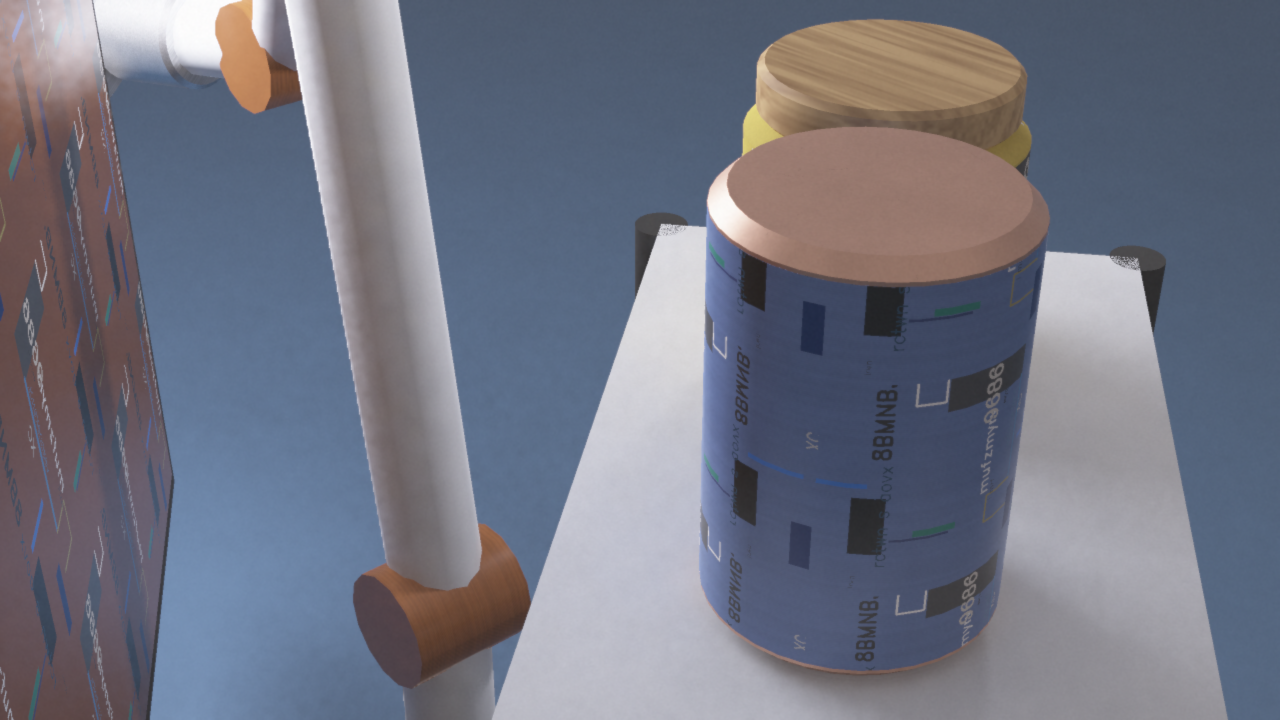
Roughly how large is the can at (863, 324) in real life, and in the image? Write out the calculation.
Physical size ≈ 12.6 cm
Opposite edges: (816, 670), (890, 128)
Size in pixels = √((890 − 816)² + (670 − 128)²) = 547 px
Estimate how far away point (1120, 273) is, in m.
0.571
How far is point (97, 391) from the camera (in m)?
0.758
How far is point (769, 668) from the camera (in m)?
0.400
